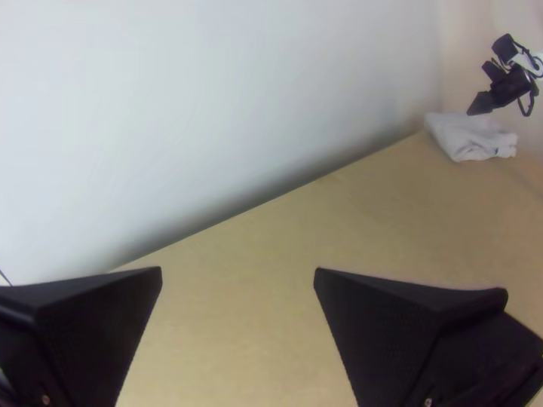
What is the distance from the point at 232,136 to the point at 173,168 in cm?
16.7

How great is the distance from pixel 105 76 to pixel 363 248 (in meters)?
0.596

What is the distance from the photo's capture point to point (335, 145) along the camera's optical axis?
0.785 metres

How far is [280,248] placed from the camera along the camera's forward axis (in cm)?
41.3

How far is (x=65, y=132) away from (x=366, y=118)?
0.857 meters

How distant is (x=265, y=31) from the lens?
52.2cm

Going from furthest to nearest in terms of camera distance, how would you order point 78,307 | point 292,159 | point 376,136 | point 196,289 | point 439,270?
point 376,136 → point 292,159 → point 196,289 → point 439,270 → point 78,307

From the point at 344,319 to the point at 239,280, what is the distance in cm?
30.9

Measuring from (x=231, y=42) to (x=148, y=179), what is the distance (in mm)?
384

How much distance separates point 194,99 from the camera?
0.541 meters

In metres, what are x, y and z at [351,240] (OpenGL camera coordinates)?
(0.128, -0.058, -0.396)

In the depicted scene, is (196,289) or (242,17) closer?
(196,289)

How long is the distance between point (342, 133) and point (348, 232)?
18.11 inches

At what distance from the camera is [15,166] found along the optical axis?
0.395m

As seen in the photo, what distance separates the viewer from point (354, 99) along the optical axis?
2.396 ft

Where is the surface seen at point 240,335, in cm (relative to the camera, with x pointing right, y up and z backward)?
(-3.5, -16.9, -30.1)

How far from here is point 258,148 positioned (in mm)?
677

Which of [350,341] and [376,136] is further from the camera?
[376,136]

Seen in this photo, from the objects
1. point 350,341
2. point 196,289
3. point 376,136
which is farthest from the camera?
point 376,136

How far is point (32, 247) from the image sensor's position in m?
0.502

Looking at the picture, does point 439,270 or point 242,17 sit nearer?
point 439,270

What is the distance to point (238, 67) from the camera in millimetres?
546

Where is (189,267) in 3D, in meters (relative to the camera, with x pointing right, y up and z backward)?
(-0.136, -0.108, -0.412)
